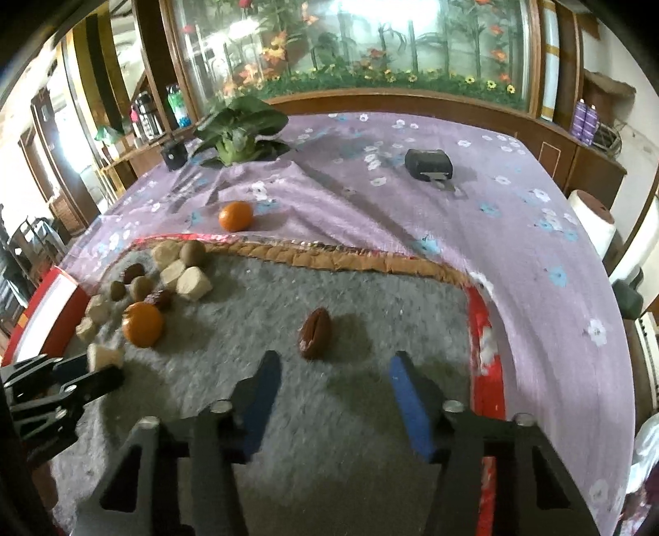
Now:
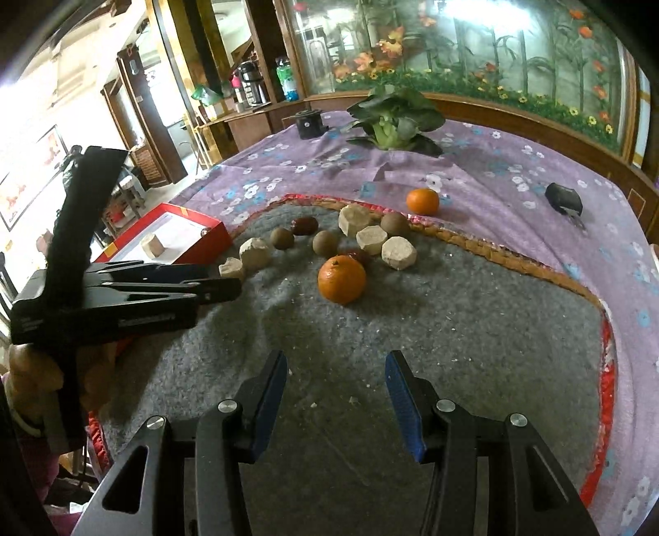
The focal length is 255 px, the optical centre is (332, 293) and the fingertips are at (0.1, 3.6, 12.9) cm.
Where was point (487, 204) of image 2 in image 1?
[311, 197]
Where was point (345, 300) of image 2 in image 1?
[147, 344]
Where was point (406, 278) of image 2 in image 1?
[201, 309]
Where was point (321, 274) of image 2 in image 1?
[123, 324]
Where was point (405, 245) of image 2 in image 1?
[195, 274]
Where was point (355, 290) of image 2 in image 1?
[147, 334]
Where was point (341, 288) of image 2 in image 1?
[135, 335]
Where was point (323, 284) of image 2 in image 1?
[125, 333]
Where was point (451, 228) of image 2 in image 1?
[255, 239]
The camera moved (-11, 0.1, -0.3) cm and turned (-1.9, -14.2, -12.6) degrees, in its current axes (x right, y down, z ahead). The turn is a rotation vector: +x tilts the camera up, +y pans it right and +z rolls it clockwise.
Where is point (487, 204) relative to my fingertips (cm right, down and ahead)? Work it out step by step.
In image 1: (311, 197)
Lens distortion: too large to triangulate
Depth ≈ 22.3 cm
Right of the camera ≈ 16.6 cm
Down from the camera ≈ -9.4 cm
From the fingertips = (right, down, depth) - fingertips = (16.6, -9.4, 22.3) - (0.1, 3.6, 12.9) = (16.5, -13.0, 9.4) cm
Would closing now pinch that exact spot? no
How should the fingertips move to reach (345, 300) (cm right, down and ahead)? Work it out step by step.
In image 1: (147, 344)
Lens distortion: too large to triangulate
Depth ≈ 17.7 cm
Right of the camera = (x - centre x) × depth / focal length = (345 - 332) × 17.7 / 255 = 0.9 cm
Down from the camera = (y - centre y) × depth / focal length = (300 - 293) × 17.7 / 255 = 0.5 cm
From the fingertips = (right, down, depth) - fingertips = (0.9, 0.5, 17.7) - (0.1, 3.6, 12.9) = (0.8, -3.1, 4.8) cm
Would closing now pinch that exact spot? no
